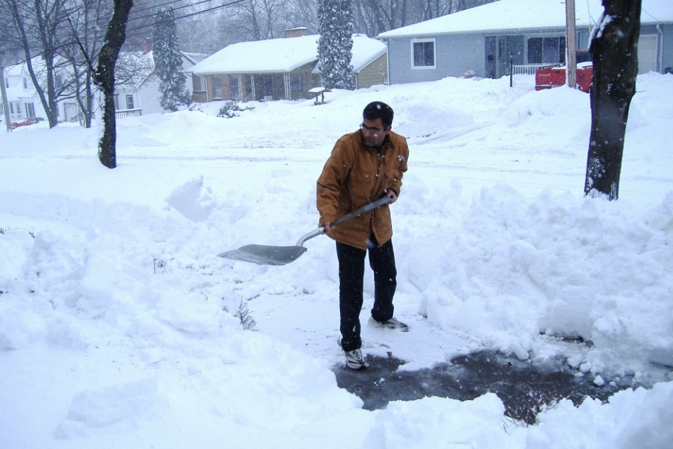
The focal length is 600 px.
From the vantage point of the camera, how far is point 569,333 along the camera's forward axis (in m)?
4.20

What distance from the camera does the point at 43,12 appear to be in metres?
23.3

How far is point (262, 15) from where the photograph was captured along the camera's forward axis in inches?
2309

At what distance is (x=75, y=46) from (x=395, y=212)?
2308cm

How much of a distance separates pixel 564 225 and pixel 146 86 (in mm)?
43996

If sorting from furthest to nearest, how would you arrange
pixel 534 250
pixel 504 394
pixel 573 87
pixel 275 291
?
1. pixel 573 87
2. pixel 275 291
3. pixel 534 250
4. pixel 504 394

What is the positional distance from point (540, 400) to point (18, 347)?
291cm

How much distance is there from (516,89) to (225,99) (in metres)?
23.8

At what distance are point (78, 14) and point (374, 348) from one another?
73.1 feet

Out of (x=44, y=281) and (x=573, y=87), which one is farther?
(x=573, y=87)

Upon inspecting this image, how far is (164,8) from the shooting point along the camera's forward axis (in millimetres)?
49031

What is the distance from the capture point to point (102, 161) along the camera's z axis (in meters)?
10.4

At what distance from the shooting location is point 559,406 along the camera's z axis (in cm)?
291

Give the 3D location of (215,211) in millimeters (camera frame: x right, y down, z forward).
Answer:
(-1544, -166, 7609)

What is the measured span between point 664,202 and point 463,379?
2094mm

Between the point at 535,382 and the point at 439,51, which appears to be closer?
the point at 535,382

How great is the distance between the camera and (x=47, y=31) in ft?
71.4

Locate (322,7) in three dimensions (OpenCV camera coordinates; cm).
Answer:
(-81, -1218, 3347)

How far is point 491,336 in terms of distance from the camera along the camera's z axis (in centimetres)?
424

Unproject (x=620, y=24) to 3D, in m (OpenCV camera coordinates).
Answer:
(2.47, -1.73, 5.18)

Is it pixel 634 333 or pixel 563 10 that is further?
pixel 563 10

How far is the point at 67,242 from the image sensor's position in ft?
15.5

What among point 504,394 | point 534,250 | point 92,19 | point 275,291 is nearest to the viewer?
point 504,394
